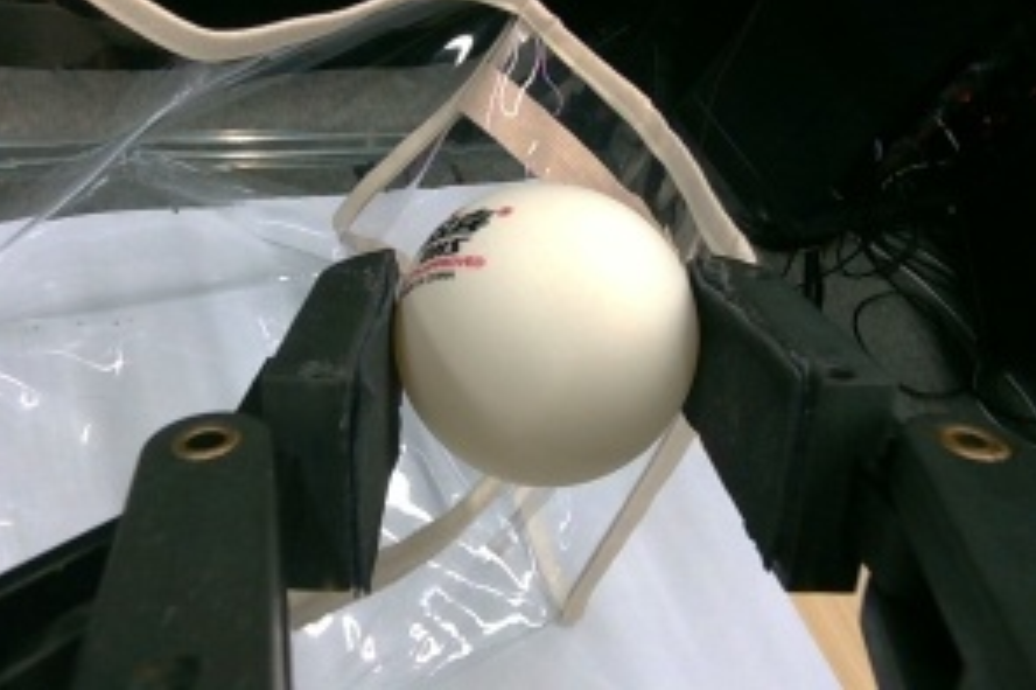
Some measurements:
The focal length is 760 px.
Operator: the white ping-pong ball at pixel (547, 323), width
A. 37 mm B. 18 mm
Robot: A
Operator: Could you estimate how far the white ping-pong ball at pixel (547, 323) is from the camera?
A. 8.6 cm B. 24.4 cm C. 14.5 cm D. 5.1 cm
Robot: A
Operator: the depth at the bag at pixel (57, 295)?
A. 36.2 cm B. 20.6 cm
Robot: A
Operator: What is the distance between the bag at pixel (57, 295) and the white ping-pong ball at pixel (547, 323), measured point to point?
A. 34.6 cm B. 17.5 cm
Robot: A
